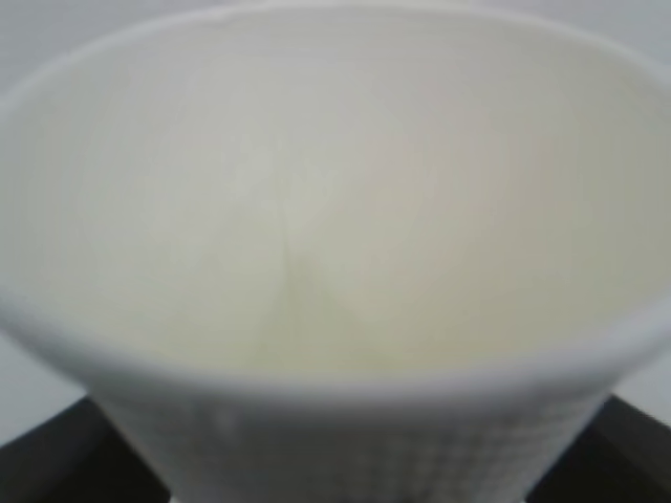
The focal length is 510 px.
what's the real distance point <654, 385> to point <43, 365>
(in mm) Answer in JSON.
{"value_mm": 195}
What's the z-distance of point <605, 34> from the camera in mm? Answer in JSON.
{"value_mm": 304}
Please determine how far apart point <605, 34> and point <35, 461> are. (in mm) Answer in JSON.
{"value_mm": 341}
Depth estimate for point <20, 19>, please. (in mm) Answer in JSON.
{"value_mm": 237}
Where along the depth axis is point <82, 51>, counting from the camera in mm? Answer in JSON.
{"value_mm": 248}
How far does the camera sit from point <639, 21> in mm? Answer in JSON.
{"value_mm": 304}
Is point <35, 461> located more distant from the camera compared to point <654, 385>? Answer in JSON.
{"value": false}
